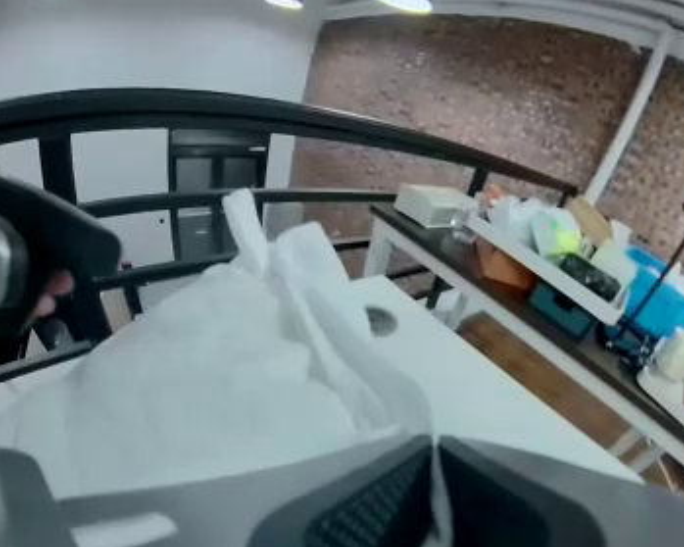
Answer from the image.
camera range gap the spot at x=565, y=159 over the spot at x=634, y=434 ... 1.27 m.
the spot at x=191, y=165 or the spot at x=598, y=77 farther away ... The spot at x=191, y=165.
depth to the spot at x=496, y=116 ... 2.53 m.
